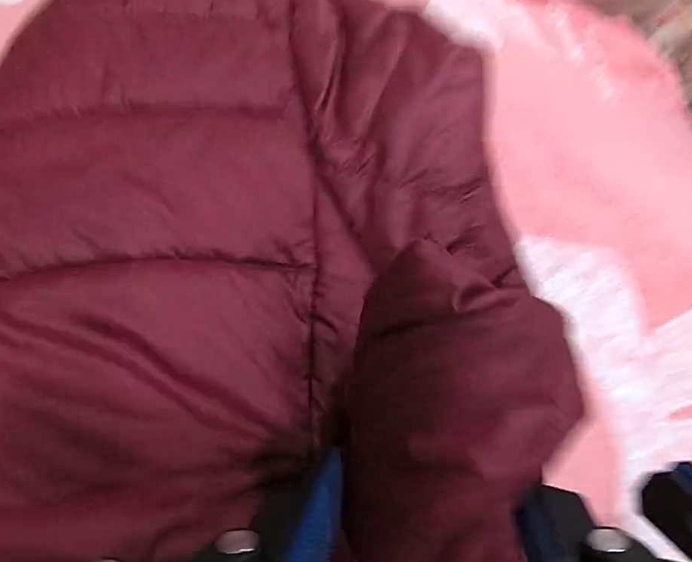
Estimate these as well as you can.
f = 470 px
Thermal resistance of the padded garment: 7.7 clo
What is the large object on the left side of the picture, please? A quilted, puffer-style jacket
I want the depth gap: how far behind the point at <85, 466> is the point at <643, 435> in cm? approximately 11.9 cm
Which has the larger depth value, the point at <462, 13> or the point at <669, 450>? the point at <462, 13>
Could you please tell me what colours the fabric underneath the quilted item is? The fabric underneath is pink and white.
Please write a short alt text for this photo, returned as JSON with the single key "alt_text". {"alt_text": "A quilted maroon jacket lying on a pink and white fabric surface, with parts of a gripper at the bottom edge."}
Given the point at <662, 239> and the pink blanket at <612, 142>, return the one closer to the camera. the point at <662, 239>
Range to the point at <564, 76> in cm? approximately 53.4 cm
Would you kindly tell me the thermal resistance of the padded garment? The padded garment's thermal resistance is 7.7 clo.
